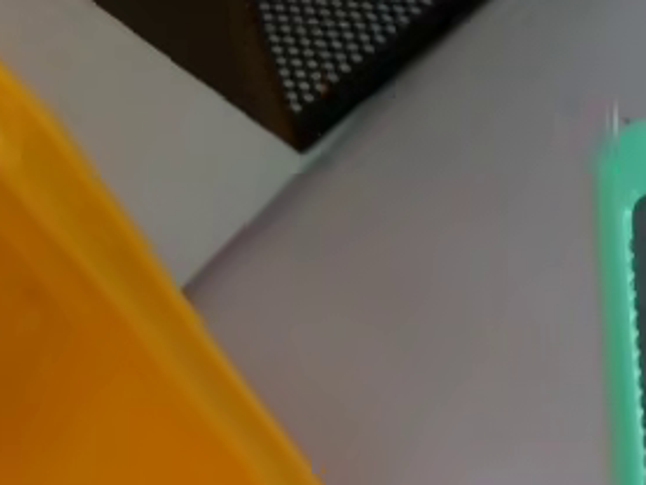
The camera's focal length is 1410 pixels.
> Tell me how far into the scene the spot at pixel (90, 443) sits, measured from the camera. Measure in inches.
Depth: 14.3 inches.
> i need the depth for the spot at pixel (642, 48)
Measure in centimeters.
44.2 centimeters or so.
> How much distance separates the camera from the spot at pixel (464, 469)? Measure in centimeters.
About 39.1 centimeters.
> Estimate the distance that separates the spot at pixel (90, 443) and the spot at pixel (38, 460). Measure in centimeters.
approx 1.4 centimeters
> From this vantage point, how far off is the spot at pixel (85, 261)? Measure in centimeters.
Somewhere near 21.9 centimeters.
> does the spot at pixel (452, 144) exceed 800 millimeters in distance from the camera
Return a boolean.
false
